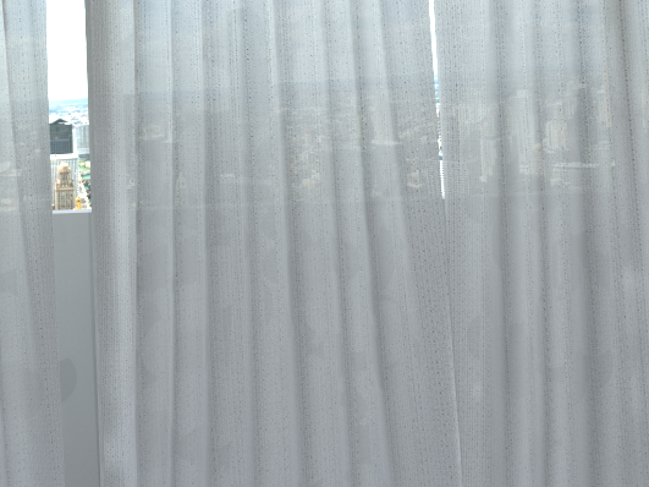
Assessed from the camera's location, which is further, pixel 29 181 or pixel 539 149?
pixel 29 181

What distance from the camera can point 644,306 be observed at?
2.98 meters

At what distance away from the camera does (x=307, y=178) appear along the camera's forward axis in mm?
3234

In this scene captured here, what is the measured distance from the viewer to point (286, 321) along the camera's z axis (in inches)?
131

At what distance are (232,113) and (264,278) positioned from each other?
509 millimetres

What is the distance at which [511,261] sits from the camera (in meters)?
3.04

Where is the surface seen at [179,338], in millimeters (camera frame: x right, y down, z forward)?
(-442, 281, 3390)

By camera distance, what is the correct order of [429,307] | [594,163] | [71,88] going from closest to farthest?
[594,163]
[429,307]
[71,88]

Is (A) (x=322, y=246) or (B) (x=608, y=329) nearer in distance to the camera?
(B) (x=608, y=329)

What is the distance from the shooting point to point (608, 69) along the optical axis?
2975mm

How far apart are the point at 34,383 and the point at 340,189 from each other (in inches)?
48.7

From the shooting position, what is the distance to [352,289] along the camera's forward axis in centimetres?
323

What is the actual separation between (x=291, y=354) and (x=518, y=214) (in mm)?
798

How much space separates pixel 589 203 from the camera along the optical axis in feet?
9.72

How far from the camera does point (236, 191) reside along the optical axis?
3.33m

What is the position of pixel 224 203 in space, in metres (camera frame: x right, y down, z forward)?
(-0.30, -0.12, 3.31)

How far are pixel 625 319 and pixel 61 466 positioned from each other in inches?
72.0

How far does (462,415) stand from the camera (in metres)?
3.17

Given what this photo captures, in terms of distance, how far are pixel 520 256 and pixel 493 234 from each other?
0.32 ft

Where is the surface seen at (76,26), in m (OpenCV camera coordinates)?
(-0.84, -0.73, 3.59)

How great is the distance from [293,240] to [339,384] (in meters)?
0.44

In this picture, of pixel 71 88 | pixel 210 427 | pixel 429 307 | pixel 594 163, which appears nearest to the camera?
pixel 594 163

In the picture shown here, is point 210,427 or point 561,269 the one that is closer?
point 561,269
